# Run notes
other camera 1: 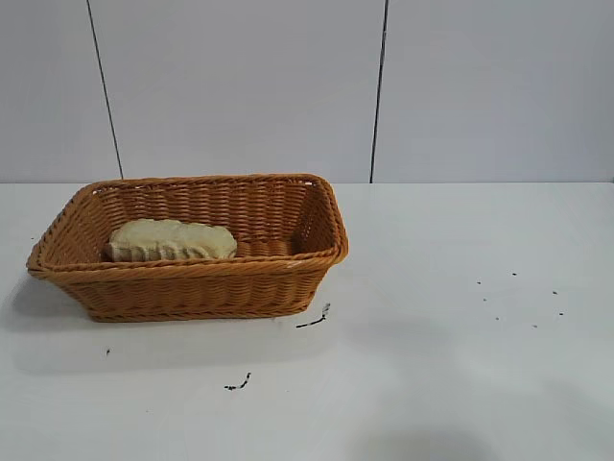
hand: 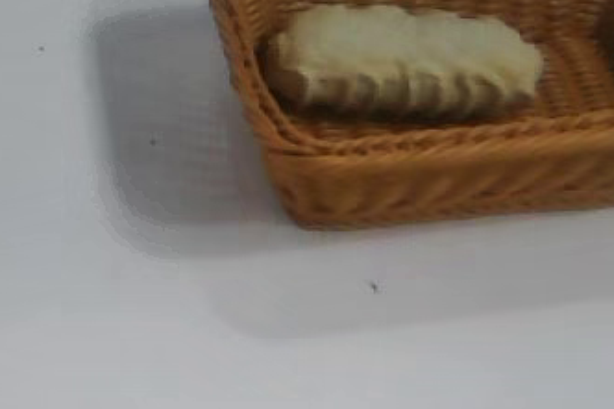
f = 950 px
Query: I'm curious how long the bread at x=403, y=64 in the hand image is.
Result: Best guess, 13.1 cm.
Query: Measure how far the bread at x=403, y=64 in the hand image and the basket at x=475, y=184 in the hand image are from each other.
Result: It's about 7.4 cm.
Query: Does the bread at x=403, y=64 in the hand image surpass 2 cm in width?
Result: yes
